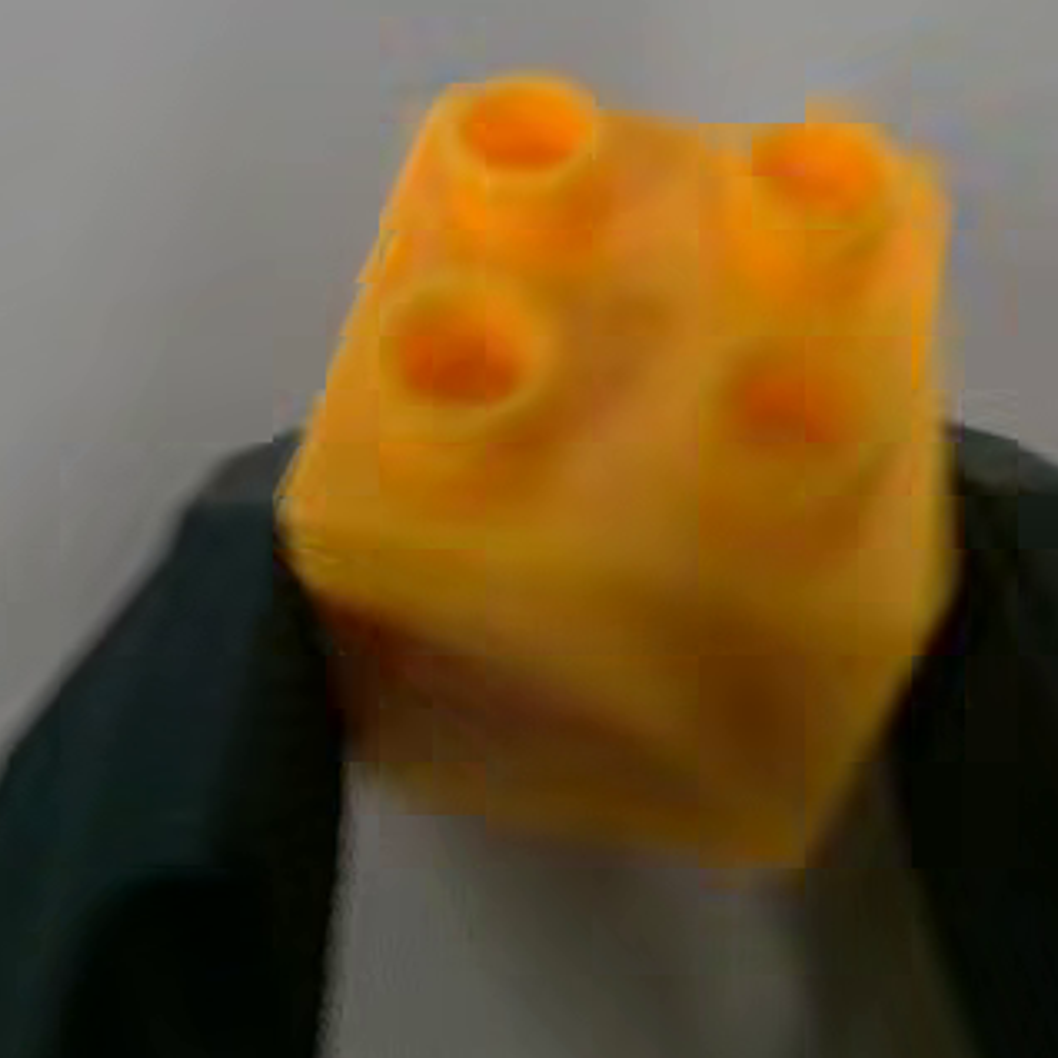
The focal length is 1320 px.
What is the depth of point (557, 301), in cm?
7.5
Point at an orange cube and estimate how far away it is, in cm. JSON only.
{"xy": [627, 464], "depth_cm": 6.9}
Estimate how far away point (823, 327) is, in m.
0.07
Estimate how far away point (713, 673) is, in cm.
7.0
